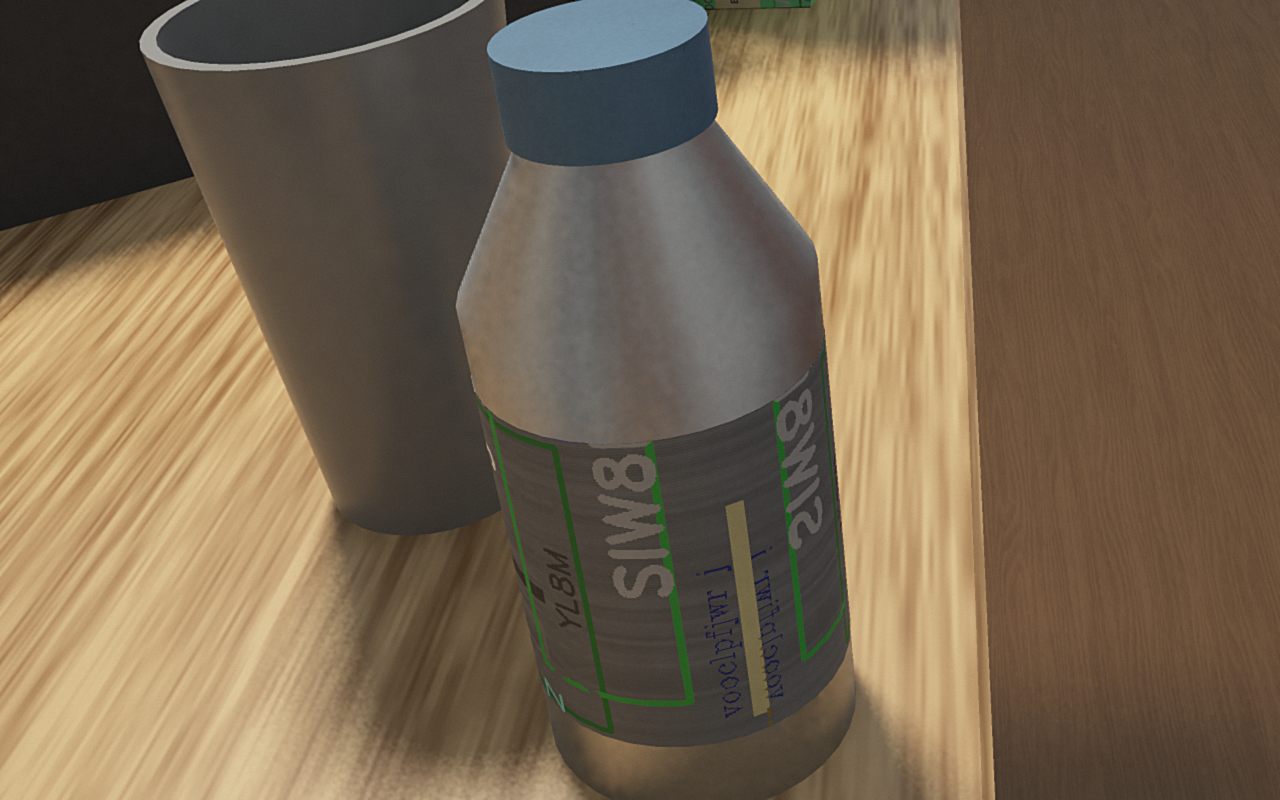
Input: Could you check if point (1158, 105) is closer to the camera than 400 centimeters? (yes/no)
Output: yes
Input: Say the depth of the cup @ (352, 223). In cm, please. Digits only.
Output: 28.0
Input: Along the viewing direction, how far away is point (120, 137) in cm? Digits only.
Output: 50.7
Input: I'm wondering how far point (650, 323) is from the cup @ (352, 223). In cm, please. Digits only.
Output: 9.5
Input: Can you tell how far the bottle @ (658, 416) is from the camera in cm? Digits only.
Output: 20.9
